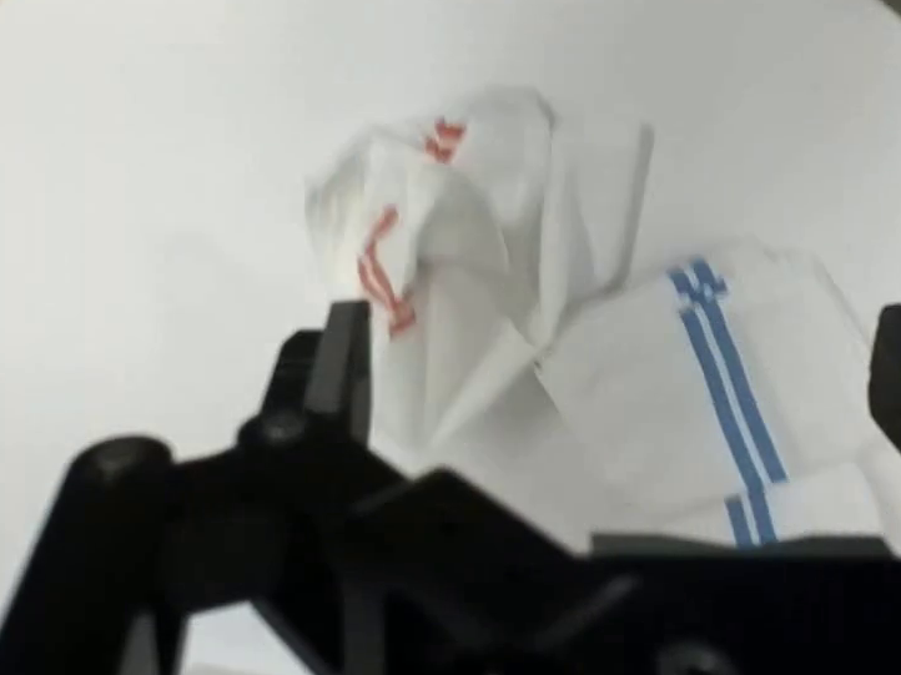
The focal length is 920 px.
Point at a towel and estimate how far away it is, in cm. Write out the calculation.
Position in the image: (474, 200)
Edges: (451, 106), (537, 355)
Size in the image = √((537 - 451)² + (355 - 106)²) = 263 px
Physical size ≈ 16.8 cm
Distance from the camera = focal length · physical size / size in the image = 920 · 16.8 / 263 = 58.8 cm
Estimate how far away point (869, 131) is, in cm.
54.3
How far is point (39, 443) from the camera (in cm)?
69.1
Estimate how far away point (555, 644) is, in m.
0.07
